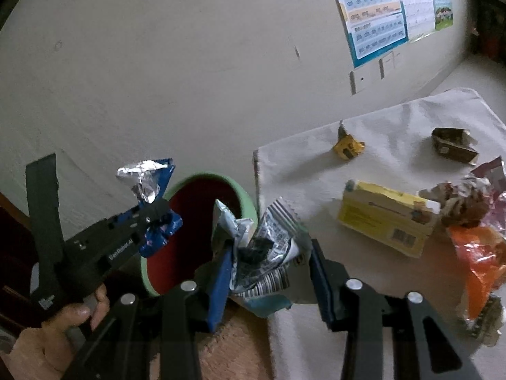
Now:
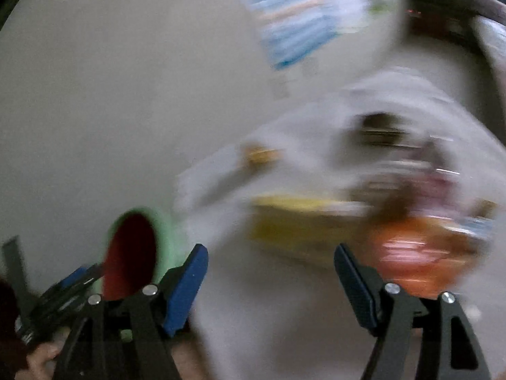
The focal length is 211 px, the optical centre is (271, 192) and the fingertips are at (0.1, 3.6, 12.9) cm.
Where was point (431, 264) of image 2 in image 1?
[492, 268]
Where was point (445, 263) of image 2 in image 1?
[499, 270]
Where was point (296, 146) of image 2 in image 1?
[378, 143]
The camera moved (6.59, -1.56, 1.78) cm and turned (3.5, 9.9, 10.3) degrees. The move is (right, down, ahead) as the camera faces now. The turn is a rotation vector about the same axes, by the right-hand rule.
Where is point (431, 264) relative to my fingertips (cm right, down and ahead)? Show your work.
Same point in image 1: (492, 268)
Lens distortion: too large to triangulate
Depth ≈ 11.7 cm
Right of the camera ≈ 12.0 cm
Down from the camera ≈ 5.4 cm
Offset = (right, down, depth) − fingertips = (12.0, 5.4, 11.7) − (0.1, 3.6, 12.9) = (11.9, 1.8, -1.2) cm
Would the fingertips close on that exact spot? no
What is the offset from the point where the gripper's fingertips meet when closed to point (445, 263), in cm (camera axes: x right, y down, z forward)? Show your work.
Same point in image 1: (499, 270)
Lens distortion: too large to triangulate
Depth ≈ 11.4 cm
Right of the camera ≈ 13.4 cm
Down from the camera ≈ 5.4 cm
Offset = (right, down, depth) − fingertips = (13.4, 5.4, 11.4) − (0.1, 3.6, 12.9) = (13.3, 1.8, -1.5) cm
Would the fingertips close on that exact spot? no
